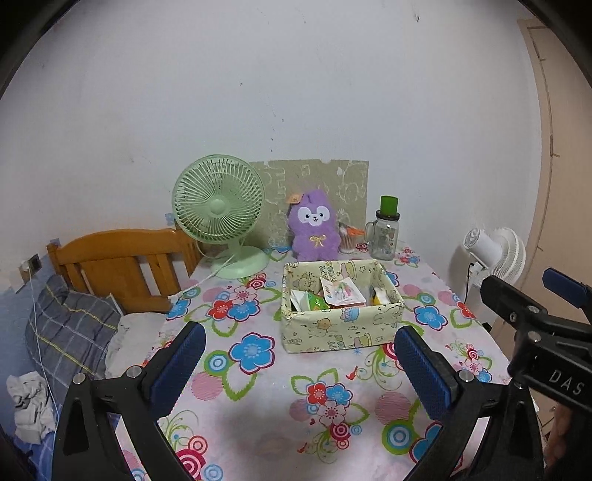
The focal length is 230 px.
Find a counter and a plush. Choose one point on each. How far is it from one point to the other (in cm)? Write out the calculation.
Counter: at (259, 407), depth ≈ 28.2 cm
Plush: at (315, 231), depth ≈ 63.2 cm
Difference in the image plane ≈ 31.3 cm
Depth difference = 63.2 - 28.2 = 35.0 cm
Straight-line distance = √(difference in the image plane² + depth difference²) = √(31.3² + 35.0²) = 47.0 cm
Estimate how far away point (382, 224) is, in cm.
62.5
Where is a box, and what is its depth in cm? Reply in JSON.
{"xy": [339, 320], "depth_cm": 33.1}
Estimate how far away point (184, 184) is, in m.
0.439
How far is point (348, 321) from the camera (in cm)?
33.4
